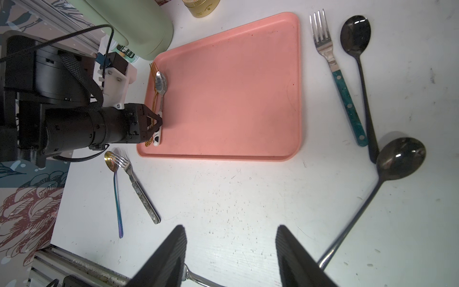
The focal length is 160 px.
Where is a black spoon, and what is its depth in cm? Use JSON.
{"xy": [356, 31], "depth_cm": 24.6}
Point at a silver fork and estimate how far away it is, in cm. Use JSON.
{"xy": [120, 160], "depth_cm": 42.4}
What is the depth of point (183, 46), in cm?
41.3
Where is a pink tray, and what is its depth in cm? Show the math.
Pixel: (232, 114)
Edge pixels: (219, 33), (219, 159)
Apparent size = 159 - 33 = 126 px
True size: about 27.3 cm
Depth = focal length * true size / apparent size = 160 * 27.3 / 126 = 34.7 cm
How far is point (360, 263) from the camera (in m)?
0.204
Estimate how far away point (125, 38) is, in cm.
36.0
